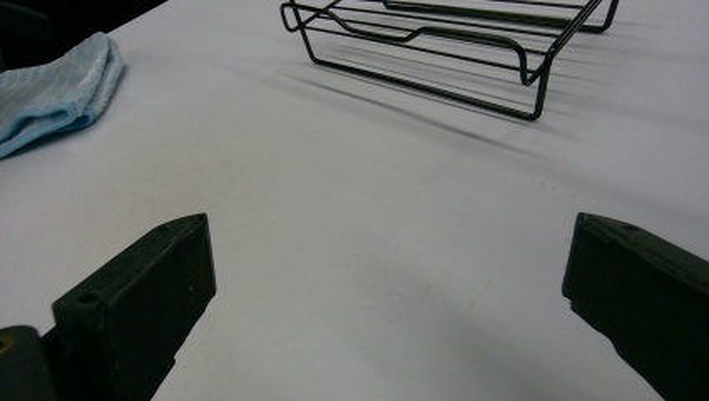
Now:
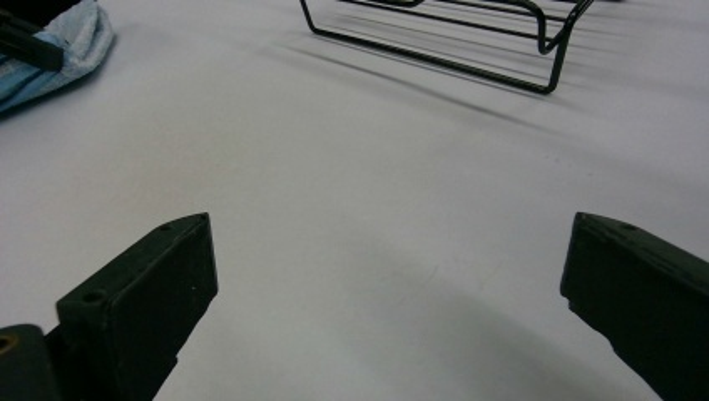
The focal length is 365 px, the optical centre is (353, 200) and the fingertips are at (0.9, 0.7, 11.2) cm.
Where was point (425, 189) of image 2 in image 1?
[420, 211]
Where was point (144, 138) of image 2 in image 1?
[153, 164]
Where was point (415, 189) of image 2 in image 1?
[410, 211]
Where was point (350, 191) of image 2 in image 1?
[348, 213]
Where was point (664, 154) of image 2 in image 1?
[644, 177]
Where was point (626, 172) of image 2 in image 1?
[608, 194]
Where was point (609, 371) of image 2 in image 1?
[588, 385]
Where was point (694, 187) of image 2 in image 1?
[672, 209]
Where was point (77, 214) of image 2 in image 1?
[89, 237]
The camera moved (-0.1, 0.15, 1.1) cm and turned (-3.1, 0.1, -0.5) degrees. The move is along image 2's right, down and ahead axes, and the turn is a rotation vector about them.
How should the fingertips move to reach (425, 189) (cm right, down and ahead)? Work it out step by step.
Same point in image 1: (420, 211)
Lens distortion: small
With the camera's turn undone = (420, 211) rotated by (3.1, -0.1, 0.5) degrees = (419, 192)
Parallax in x = 419 − 425 = -6 px, too small to triangulate
Depth by eye ≈ 17.8 cm
Right of the camera = (x − centre x) × depth / focal length = (425 − 353) × 17.8 / 365 = 3.5 cm
Down from the camera = (y − centre y) × depth / focal length = (189 − 200) × 17.8 / 365 = -0.5 cm
From the fingertips = (right, down, depth) − fingertips = (3.5, -0.5, 17.8) − (0.9, 0.7, 11.2) = (2.6, -1.2, 6.6) cm
Is that point where the fingertips would close? no
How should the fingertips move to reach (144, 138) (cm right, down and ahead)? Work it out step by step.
Same point in image 1: (153, 164)
Lens distortion: small
With the camera's turn undone = (153, 164) rotated by (3.1, -0.1, 0.5) degrees = (151, 142)
Parallax in x = 151 − 144 = 7 px, too small to triangulate
Depth by eye ≈ 26.2 cm
Right of the camera = (x − centre x) × depth / focal length = (144 − 353) × 26.2 / 365 = -15.0 cm
Down from the camera = (y − centre y) × depth / focal length = (138 − 200) × 26.2 / 365 = -4.5 cm
From the fingertips = (right, down, depth) − fingertips = (-15.0, -4.5, 26.2) − (0.9, 0.7, 11.2) = (-15.9, -5.2, 15.0) cm
Is that point where the fingertips would close? no
